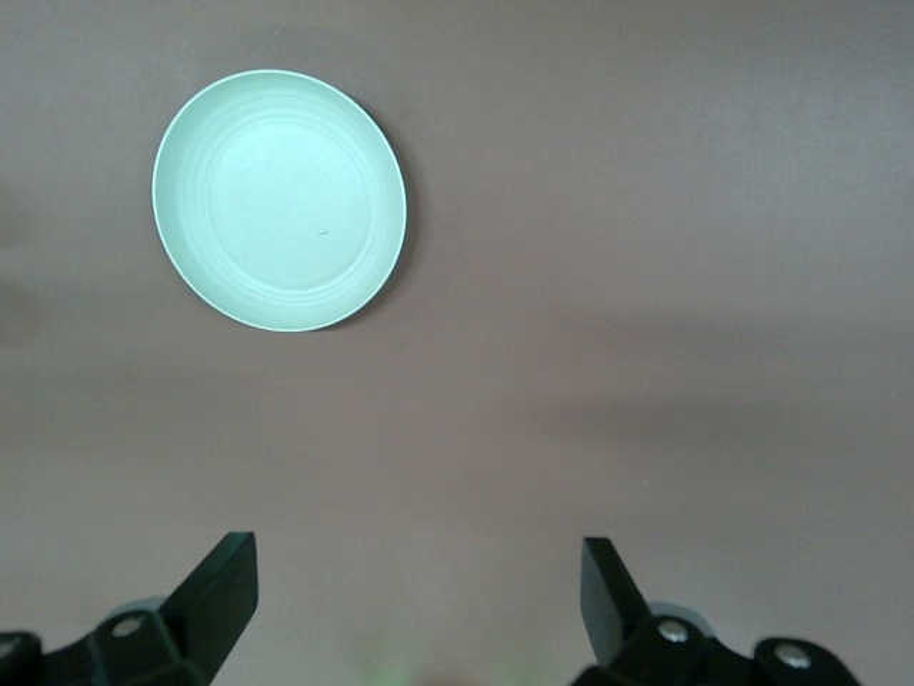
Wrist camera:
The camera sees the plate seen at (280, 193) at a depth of 19.8 inches.
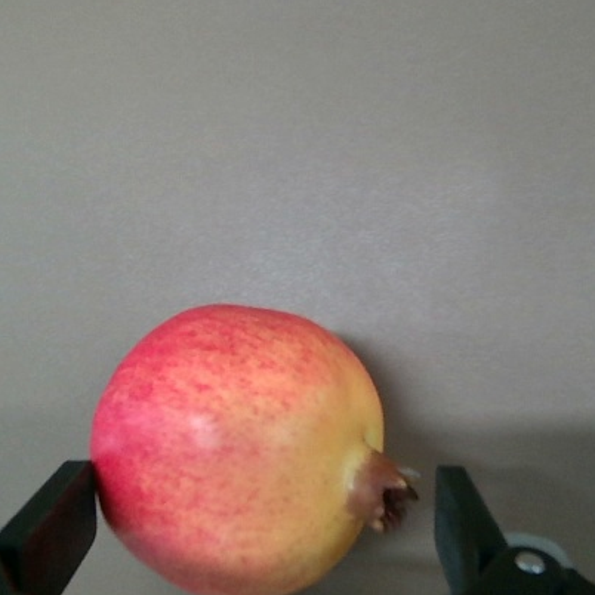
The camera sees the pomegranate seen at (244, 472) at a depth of 5.0 inches.
